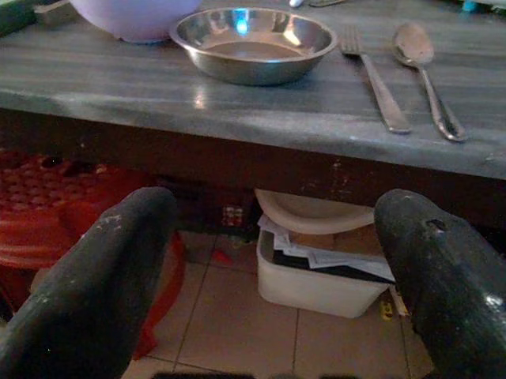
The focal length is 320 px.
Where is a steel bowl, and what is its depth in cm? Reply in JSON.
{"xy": [250, 46], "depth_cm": 30.7}
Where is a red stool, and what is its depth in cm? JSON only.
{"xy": [53, 197], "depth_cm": 48.2}
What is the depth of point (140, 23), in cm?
28.7
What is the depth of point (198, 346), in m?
0.78
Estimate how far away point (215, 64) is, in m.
0.24
